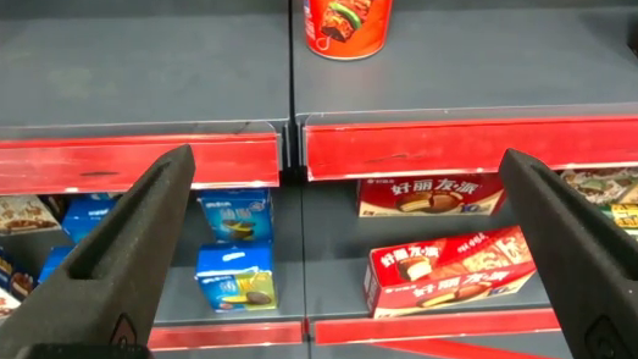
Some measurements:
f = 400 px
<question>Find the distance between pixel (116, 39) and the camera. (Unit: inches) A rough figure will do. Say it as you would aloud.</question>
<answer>fourteen inches</answer>
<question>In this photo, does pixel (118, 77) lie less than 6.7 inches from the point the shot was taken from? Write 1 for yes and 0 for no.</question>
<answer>0</answer>
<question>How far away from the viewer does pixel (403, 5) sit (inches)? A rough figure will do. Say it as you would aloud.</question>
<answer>sixteen inches</answer>
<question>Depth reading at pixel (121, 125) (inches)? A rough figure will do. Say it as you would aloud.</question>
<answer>eleven inches</answer>
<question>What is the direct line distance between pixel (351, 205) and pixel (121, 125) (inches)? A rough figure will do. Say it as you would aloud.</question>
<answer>seventeen inches</answer>
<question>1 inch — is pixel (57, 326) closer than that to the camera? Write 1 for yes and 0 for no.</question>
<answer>0</answer>
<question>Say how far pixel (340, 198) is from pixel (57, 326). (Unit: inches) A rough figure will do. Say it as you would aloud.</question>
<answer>twenty-four inches</answer>
